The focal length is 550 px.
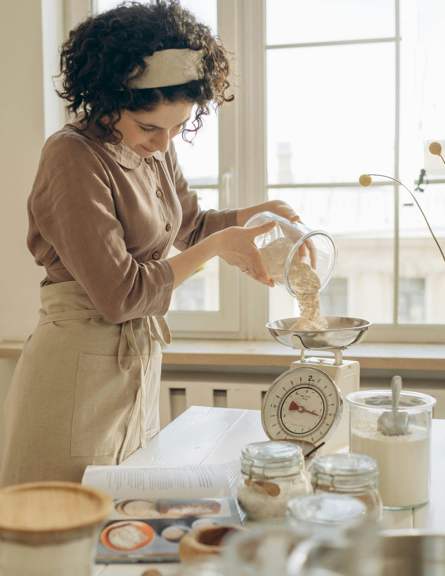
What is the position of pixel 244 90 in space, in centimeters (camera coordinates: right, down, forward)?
(9, -86, 243)

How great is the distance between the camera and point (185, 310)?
2570mm

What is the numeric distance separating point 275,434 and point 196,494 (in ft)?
0.77

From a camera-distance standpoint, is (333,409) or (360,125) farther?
(360,125)

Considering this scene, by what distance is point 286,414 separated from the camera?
3.49 ft

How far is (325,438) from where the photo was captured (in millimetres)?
1027

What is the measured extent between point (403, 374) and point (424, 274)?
446 mm

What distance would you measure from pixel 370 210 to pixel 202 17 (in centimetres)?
110

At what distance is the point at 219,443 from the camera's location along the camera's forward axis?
128cm

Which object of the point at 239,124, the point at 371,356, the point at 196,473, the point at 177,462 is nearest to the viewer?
the point at 196,473

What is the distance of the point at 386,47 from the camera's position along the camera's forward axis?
2305 millimetres

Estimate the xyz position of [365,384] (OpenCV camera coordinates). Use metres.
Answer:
(0.56, 0.38, 2.16)

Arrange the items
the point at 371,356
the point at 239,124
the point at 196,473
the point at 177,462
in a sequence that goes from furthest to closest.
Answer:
the point at 239,124
the point at 371,356
the point at 177,462
the point at 196,473

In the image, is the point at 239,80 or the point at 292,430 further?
the point at 239,80

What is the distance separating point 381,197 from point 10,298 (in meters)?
1.65

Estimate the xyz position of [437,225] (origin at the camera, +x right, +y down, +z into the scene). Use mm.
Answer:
(895, -261, 2305)

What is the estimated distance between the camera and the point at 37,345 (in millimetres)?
1356

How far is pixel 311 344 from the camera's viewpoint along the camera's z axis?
1.11m

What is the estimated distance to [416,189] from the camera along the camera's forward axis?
89.9 inches

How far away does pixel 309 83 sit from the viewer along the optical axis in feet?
7.86

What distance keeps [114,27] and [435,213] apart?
1.60 m

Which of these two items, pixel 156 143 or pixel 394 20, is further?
pixel 394 20

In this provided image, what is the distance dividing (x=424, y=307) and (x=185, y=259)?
1431mm
